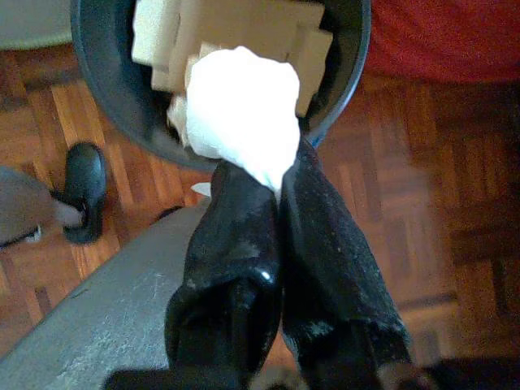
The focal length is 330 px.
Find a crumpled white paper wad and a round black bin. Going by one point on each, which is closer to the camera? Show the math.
Crumpled white paper wad: pixel (240, 114), depth: about 6.7 cm
Round black bin: pixel (106, 88), depth: about 35.0 cm
Compare the depths: 6.7 < 35.0
Answer: crumpled white paper wad
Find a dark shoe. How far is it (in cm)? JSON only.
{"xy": [85, 179], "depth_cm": 62.2}
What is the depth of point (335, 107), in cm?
34.6
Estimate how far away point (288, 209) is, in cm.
6.1
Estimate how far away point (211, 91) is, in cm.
6.7
